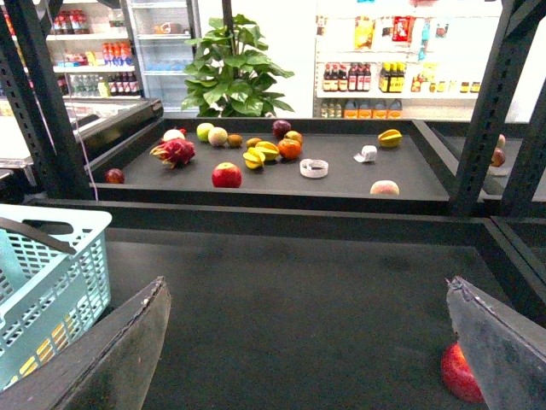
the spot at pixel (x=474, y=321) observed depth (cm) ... 8.6
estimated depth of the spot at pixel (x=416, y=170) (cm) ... 118.1
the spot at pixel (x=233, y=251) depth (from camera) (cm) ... 81.3
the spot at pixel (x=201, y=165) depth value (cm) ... 125.7
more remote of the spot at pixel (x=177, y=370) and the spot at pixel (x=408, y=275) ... spot at pixel (x=408, y=275)
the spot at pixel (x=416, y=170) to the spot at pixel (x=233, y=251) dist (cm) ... 73.9
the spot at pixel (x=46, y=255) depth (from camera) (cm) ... 55.5
